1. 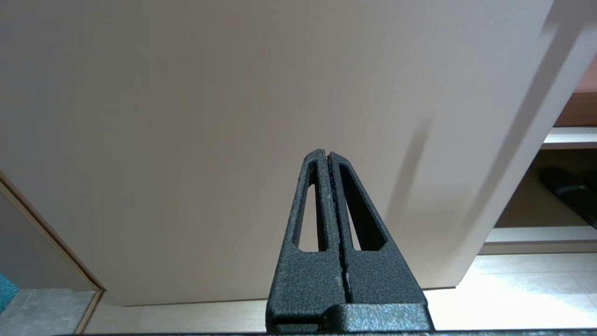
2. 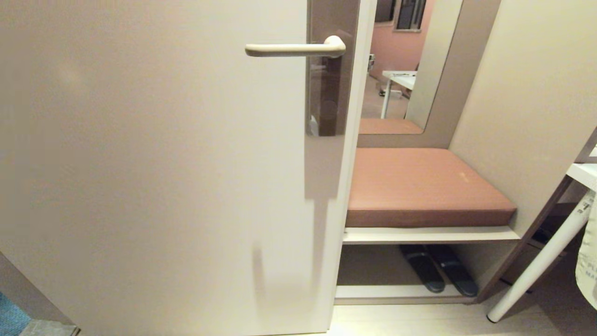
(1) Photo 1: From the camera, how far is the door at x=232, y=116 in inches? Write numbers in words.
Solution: Eighteen inches
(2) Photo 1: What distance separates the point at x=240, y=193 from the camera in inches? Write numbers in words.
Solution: Twenty-two inches
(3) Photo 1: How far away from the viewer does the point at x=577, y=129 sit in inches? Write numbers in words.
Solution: Twenty-six inches
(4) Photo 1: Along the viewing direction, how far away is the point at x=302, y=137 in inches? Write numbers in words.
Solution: Nineteen inches
